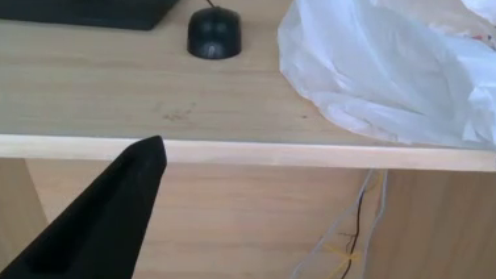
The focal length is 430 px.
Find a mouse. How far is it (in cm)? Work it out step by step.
Position in the image: (215, 34)
Endpoints: (188, 32), (240, 32)
Size in the image = 240 - 188 = 52 px
True size ~ 4.9 cm
Distance from the camera = focal length * true size / size in the image = 430 * 4.9 / 52 = 40.5 cm
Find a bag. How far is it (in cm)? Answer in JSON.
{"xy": [442, 53], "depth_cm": 24.0}
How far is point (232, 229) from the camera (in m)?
1.029
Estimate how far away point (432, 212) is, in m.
0.683
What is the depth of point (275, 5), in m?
0.554
